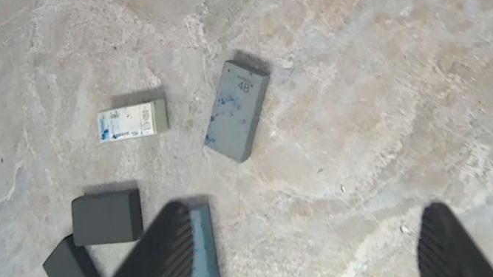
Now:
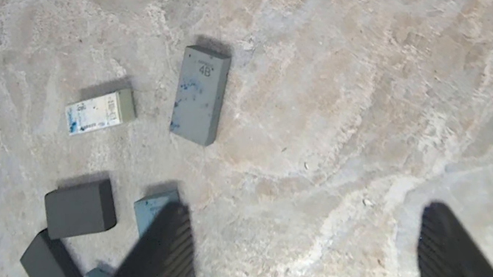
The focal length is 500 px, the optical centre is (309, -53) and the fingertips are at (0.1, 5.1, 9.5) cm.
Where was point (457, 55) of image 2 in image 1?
out of view
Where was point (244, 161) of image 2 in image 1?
[278, 179]
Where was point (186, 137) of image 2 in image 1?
[220, 152]
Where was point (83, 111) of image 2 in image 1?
[117, 119]
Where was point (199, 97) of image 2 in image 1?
[237, 113]
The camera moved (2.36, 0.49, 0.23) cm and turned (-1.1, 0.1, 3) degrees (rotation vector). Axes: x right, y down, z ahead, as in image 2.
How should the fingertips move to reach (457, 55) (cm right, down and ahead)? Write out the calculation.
In image 1: out of view, so can't triangulate
Depth: about 22.5 cm
Right of the camera: about 6.7 cm
Down from the camera: about 4.6 cm
Offset = (right, down, depth) - fingertips = (6.7, 4.6, 22.5) - (0.1, 5.1, 9.5) = (6.6, -0.5, 13.0) cm
Would the fingertips close on that exact spot? no
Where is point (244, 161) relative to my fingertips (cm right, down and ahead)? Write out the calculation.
In image 1: (278, 179)
Lens distortion: small
Corrected for the turn = (278, 179) rotated by (1.1, -0.1, -3) degrees = (289, 169)
Shift in x = 289 - 244 = 45 px
Pixels from centre = 289 - 309 = -20 px
Depth = (focal length * move right - pixels from centre * move ahead) / shift = (500 * 2.36 - (-20) * 0.23) / 45 = (1180 - (-4.6)) / 45 = 1184.6 / 45 = 26.3 cm
Right of the camera: about -3.4 cm
Down from the camera: about 10.5 cm
Offset = (right, down, depth) - fingertips = (-3.4, 10.5, 26.3) - (0.1, 5.1, 9.5) = (-3.5, 5.4, 16.8) cm
Would the fingertips close on that exact spot? no
